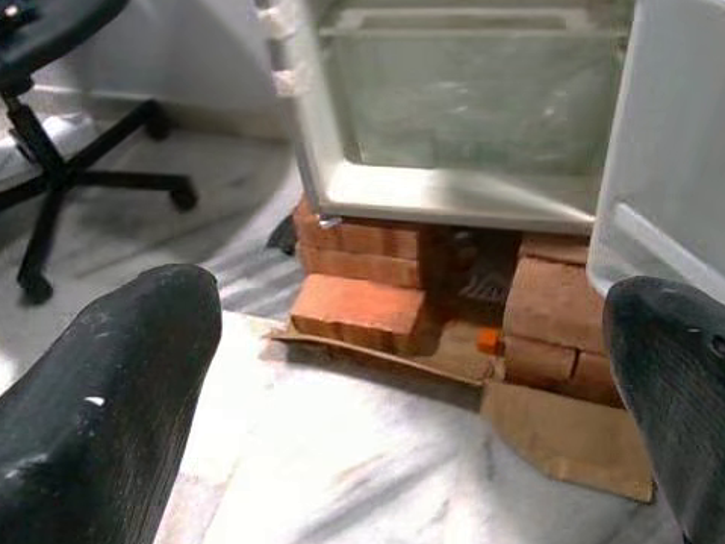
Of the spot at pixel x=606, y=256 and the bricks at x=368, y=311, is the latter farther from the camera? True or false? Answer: True
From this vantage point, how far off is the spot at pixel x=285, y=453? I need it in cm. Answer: 91.2 cm
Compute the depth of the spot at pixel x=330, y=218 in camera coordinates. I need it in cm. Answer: 94.0 cm
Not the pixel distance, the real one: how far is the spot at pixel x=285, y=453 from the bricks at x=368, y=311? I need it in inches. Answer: 9.8 in
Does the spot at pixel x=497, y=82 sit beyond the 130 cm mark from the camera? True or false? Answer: False
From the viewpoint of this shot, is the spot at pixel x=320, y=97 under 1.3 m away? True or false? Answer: True
